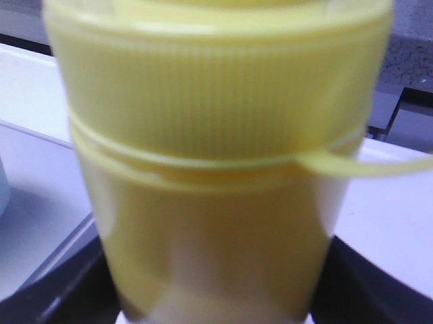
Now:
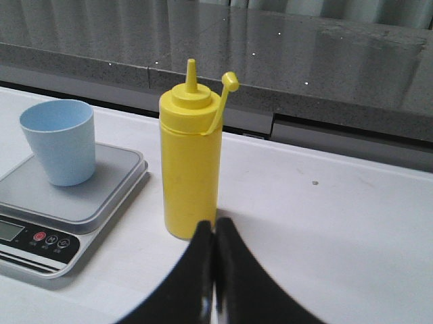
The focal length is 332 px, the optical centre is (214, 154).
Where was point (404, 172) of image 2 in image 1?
out of view
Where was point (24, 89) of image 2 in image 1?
out of view
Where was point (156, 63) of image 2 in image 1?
out of view
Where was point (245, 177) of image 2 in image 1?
[348, 229]
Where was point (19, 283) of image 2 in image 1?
out of view
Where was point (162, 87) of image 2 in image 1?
hidden
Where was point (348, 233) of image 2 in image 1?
out of view
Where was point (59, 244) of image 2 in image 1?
out of view
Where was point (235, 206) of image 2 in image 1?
hidden
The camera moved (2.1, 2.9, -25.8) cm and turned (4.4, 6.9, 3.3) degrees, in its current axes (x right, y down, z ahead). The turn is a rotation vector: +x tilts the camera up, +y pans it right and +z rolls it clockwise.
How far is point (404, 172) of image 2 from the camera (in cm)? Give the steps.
In image 1: out of view, so can't triangulate
Estimated depth ≈ 52.0 cm
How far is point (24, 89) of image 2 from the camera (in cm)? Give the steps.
In image 1: out of view, so can't triangulate
Estimated depth ≈ 70.6 cm
